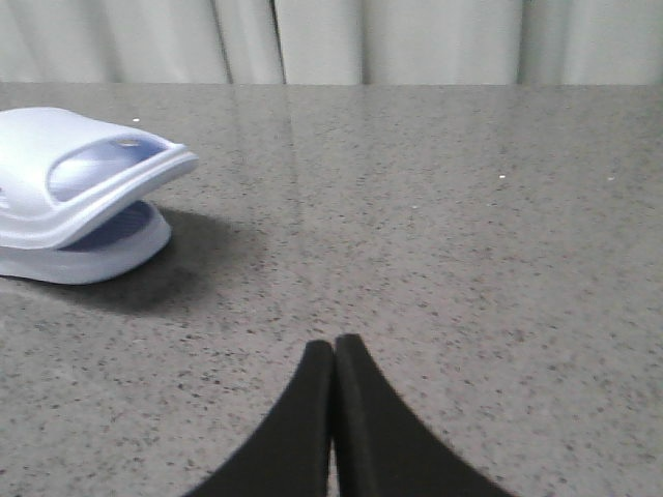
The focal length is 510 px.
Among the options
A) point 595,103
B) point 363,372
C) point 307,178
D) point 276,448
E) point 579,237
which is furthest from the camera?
point 595,103

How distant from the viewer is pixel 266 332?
0.267 metres

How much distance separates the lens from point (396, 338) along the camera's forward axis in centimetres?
25.5

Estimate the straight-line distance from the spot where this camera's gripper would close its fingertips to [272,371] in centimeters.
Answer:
13.5

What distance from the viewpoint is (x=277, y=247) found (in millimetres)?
331

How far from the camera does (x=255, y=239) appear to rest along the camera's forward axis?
0.341 m

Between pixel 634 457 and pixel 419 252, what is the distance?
0.153 m

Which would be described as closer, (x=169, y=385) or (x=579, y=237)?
(x=169, y=385)

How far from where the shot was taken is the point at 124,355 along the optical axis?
0.263 m

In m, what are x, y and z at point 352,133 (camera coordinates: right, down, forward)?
(0.016, -0.098, 0.475)

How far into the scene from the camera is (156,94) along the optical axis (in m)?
0.625

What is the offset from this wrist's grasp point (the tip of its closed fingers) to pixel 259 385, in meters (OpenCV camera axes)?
(-0.036, 0.037, 0.121)

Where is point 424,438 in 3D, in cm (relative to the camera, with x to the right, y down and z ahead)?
(1.3, 2.9, 7.4)

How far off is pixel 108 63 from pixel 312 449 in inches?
28.96

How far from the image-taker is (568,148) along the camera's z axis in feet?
1.333

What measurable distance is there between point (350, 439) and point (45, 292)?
0.983 feet

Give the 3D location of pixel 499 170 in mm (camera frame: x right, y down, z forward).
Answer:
(125, -52, 388)

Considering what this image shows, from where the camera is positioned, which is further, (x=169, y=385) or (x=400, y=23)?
(x=400, y=23)

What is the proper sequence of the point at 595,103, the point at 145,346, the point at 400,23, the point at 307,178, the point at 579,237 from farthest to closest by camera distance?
the point at 400,23 > the point at 595,103 > the point at 307,178 > the point at 579,237 > the point at 145,346

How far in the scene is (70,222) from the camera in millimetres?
253

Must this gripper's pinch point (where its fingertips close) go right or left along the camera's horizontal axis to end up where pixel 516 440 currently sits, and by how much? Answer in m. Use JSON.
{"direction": "right", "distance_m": 0.071}

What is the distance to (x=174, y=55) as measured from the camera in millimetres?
651

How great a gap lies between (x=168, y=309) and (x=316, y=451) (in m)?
0.239

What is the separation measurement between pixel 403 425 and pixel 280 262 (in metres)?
0.245

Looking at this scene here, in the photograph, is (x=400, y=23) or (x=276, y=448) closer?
(x=276, y=448)

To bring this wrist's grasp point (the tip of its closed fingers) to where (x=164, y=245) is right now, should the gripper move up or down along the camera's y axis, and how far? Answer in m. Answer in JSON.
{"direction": "up", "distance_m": 0.027}

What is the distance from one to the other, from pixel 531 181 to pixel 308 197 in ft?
0.538
